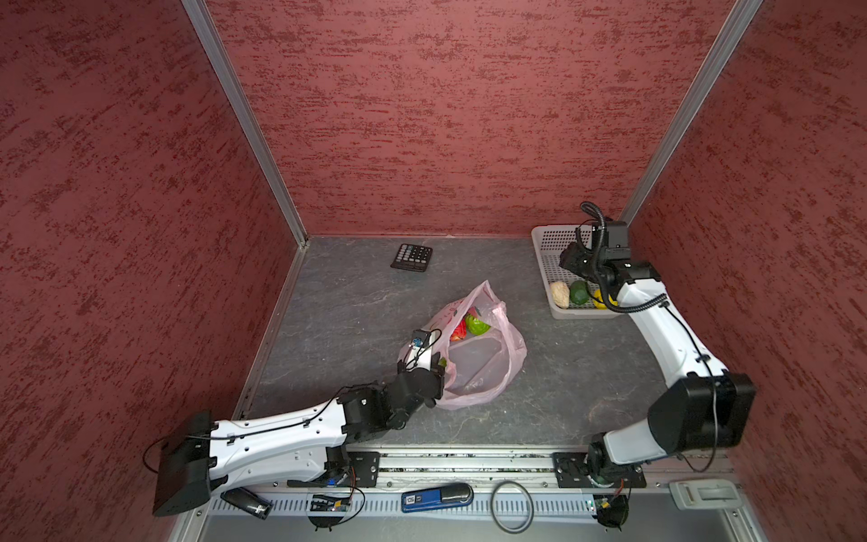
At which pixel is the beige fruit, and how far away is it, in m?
(560, 292), 1.009 m
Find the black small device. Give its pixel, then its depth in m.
(244, 500), 0.687 m
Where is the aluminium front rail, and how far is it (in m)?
(380, 495), 0.730 m
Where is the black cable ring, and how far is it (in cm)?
(525, 526), 67.8 cm
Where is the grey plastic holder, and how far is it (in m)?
(690, 494), 0.696 m
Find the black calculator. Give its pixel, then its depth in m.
(410, 257), 1.153 m
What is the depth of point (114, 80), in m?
0.556
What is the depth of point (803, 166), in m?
0.621
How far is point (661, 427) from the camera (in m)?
0.481
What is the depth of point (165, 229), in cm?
65.9
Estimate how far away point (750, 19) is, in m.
0.727
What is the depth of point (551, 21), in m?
0.743
